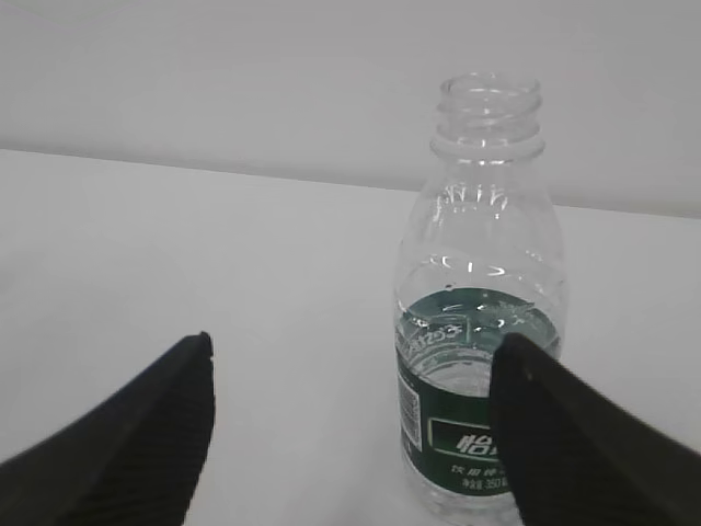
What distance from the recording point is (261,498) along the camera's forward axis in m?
0.242

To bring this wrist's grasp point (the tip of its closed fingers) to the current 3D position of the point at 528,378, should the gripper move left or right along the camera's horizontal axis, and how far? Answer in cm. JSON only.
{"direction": "right", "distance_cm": 3.2}

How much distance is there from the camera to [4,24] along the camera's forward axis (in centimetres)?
58.9

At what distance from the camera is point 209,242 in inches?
17.42

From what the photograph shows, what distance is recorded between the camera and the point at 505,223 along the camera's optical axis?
432mm

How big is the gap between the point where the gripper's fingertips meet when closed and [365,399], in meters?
0.175

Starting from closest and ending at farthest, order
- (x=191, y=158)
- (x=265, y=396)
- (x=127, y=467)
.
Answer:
(x=127, y=467), (x=265, y=396), (x=191, y=158)

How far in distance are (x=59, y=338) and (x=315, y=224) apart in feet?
0.672

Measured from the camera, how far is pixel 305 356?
31.8cm

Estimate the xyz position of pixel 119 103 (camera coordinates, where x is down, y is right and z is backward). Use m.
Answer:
(-0.152, -0.254, -0.590)

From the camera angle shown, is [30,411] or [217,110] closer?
[30,411]

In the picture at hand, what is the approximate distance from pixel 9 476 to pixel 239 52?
0.481 meters

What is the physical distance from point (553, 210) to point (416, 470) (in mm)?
287

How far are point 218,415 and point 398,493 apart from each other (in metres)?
0.104

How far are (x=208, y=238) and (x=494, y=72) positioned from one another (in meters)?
0.267

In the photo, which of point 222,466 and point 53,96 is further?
point 53,96

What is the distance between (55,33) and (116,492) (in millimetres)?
621

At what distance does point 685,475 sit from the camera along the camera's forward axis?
0.216 feet

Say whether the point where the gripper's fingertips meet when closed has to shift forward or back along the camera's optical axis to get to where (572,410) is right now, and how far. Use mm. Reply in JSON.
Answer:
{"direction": "back", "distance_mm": 38}

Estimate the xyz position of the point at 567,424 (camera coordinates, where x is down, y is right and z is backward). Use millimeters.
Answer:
(27, 32, -81)

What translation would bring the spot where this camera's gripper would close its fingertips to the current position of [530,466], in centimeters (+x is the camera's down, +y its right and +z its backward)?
(1.4, 3.3, 2.5)

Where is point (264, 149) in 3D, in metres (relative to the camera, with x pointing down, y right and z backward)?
(-0.096, -0.091, -0.552)

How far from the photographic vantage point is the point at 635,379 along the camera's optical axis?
28.3 cm

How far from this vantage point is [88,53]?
568mm

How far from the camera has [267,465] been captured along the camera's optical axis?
25.6 centimetres

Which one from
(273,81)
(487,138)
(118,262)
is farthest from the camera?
(273,81)

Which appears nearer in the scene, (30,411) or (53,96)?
(30,411)
